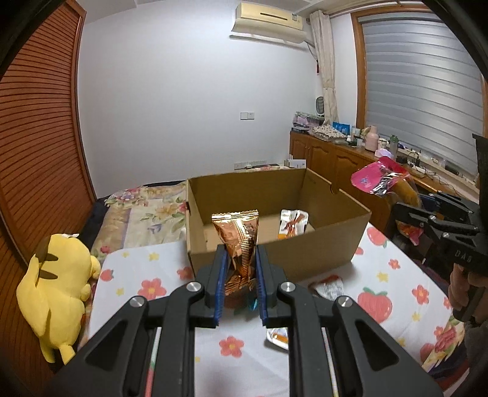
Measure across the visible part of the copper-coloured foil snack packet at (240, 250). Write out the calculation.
Physical size: about 5.0 cm
Opposite edges: (234, 212), (247, 286)
Size in the image = sqrt((247 - 234)^2 + (286 - 212)^2) = 75 px
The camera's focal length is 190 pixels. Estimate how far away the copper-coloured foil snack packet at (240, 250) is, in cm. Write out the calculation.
Distance from the camera = focal length * physical size / size in the image = 190 * 5.0 / 75 = 12.7 cm
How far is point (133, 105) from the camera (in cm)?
149.2
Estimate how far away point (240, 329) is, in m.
0.226
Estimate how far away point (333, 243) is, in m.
0.271
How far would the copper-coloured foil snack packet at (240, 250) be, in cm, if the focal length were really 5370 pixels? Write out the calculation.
Distance from the camera = focal length * physical size / size in the image = 5370 * 5.0 / 75 = 358.0 cm
